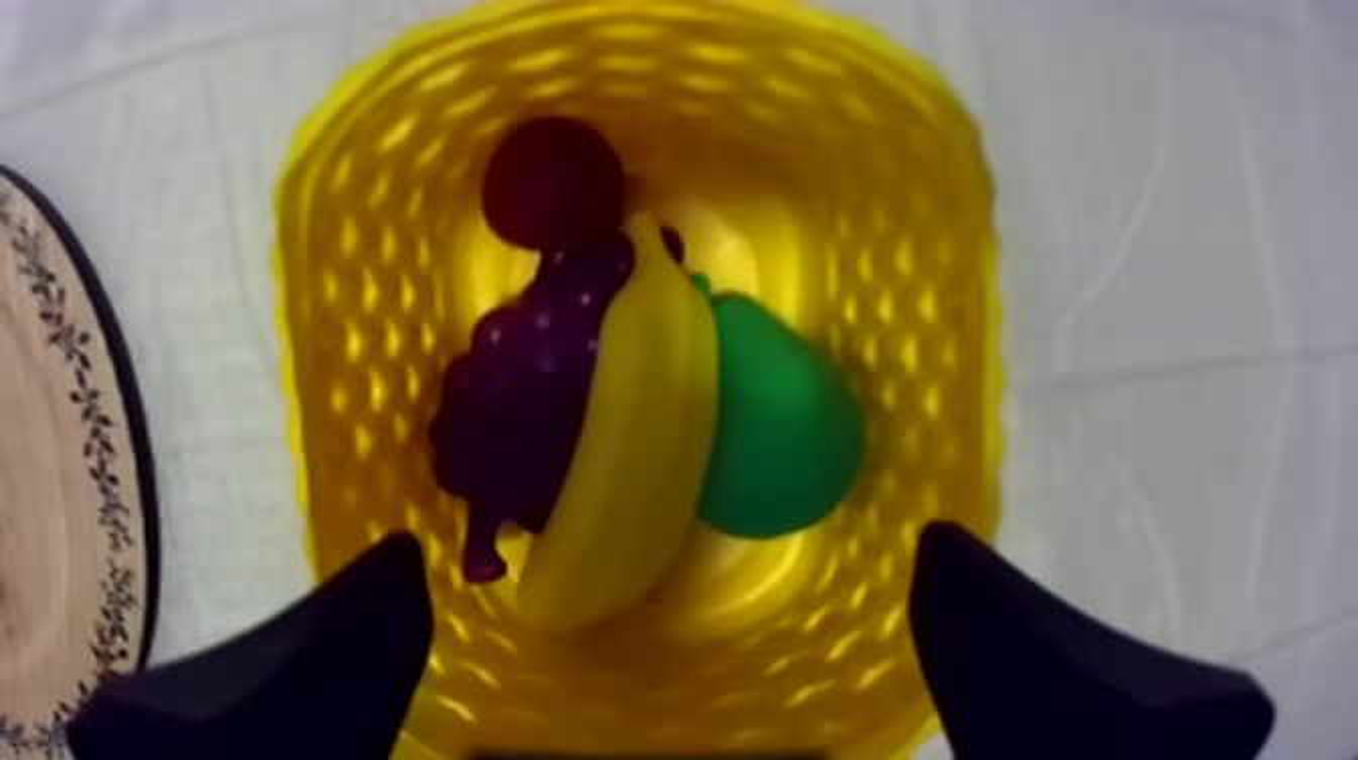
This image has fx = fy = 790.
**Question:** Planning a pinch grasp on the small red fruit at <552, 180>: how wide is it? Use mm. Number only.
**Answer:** 46

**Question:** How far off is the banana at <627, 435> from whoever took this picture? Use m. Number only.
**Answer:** 0.210

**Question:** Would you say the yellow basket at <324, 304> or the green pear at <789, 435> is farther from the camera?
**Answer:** green pear

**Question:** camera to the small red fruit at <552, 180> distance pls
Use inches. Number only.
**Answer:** 9.1

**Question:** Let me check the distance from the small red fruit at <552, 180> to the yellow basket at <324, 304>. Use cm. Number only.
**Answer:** 8.0

